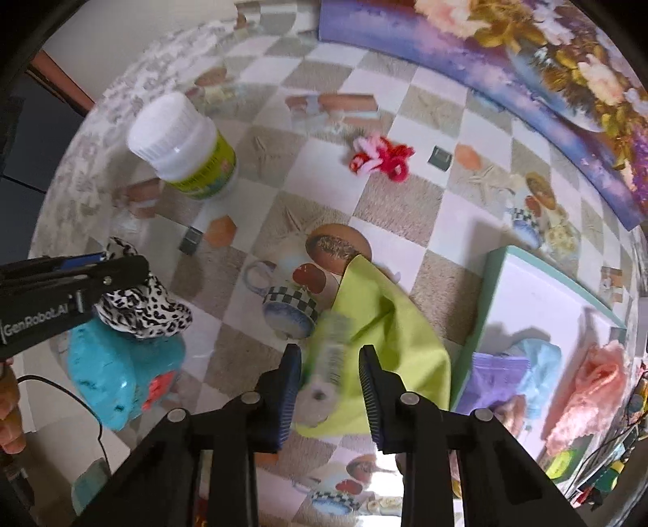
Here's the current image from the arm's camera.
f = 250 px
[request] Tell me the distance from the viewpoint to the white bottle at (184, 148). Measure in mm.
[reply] 127 mm
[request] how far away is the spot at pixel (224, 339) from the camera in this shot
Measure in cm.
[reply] 19.7 cm
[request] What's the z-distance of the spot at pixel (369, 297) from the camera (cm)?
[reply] 18.6 cm
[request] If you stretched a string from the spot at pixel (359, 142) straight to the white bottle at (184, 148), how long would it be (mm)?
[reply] 131 mm
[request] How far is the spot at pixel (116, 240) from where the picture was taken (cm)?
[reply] 12.0 cm
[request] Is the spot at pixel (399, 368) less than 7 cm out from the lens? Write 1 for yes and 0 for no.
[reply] 0
